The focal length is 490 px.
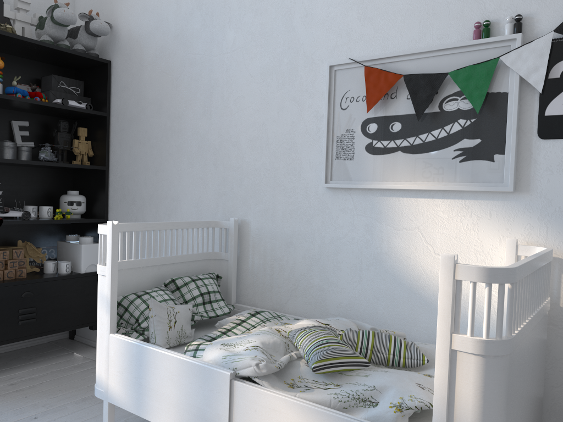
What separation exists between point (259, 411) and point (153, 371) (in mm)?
426

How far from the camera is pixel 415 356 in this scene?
4.56 ft

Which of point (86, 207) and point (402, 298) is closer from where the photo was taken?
point (402, 298)

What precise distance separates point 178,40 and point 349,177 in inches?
48.3

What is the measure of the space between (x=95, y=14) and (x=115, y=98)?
554 millimetres

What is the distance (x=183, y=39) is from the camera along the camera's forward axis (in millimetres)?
2444

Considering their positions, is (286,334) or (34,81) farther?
(34,81)

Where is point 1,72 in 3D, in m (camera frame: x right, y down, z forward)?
(-1.38, -0.70, 2.41)

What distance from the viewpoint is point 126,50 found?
272 cm

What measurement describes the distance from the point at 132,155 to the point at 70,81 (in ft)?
1.94

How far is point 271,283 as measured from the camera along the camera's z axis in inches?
84.1

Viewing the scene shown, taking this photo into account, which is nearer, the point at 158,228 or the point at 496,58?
the point at 496,58

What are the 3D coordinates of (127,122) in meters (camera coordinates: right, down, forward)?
(-0.86, -0.51, 2.72)

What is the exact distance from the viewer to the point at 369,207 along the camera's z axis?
1.86m

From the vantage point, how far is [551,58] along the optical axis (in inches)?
58.3

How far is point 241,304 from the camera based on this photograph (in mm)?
2242

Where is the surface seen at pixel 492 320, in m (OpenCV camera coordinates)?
(0.69, 0.34, 1.60)

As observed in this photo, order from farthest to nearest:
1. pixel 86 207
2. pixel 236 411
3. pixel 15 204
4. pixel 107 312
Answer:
pixel 86 207
pixel 15 204
pixel 107 312
pixel 236 411

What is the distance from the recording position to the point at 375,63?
1808mm

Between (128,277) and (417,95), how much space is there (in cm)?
127

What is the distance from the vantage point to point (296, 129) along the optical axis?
2.05 metres

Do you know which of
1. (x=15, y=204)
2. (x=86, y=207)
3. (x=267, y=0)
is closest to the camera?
(x=267, y=0)

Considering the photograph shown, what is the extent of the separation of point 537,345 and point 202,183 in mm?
1605
